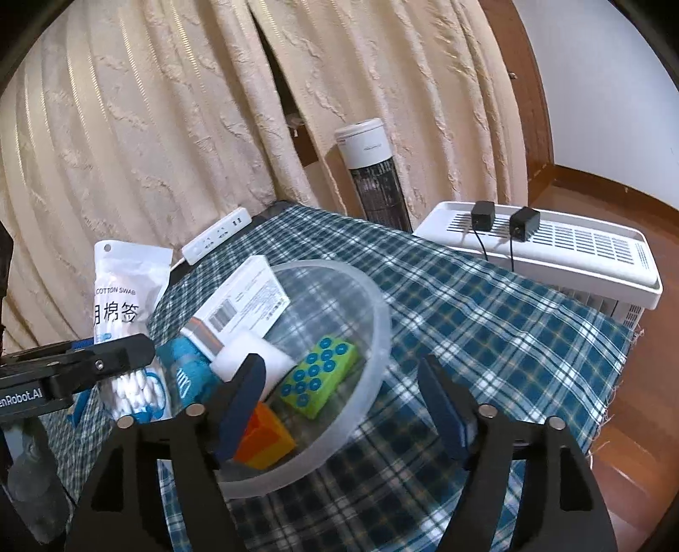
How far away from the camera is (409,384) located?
15.6 centimetres

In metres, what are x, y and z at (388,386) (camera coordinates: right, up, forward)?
(0.032, -0.065, 0.161)

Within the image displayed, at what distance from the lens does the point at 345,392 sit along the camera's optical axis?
0.559 ft

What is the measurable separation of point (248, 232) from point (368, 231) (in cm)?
32.5

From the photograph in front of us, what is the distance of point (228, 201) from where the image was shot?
0.566 m

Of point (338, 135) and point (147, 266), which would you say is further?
point (338, 135)

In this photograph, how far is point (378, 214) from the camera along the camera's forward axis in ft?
2.174

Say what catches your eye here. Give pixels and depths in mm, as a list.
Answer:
- orange brick (265, 437): 125 mm
- teal cloth (187, 370): 175 mm
- white sponge (239, 350): 178 mm
- tower fan (374, 170): 569 mm
- green studded brick (318, 378): 168 mm
- white box (246, 304): 223 mm

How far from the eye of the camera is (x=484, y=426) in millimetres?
64

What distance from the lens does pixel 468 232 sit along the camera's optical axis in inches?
18.37

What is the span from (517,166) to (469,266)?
106.2 cm

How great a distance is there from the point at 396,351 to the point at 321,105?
64.9 centimetres

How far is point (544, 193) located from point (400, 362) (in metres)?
2.267

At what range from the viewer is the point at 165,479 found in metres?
0.143

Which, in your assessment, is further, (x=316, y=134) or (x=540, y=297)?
(x=316, y=134)

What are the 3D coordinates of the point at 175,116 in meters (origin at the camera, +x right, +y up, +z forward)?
(-0.364, 0.378, 0.402)

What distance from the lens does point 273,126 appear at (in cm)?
47.7

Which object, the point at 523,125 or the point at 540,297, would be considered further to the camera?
the point at 523,125
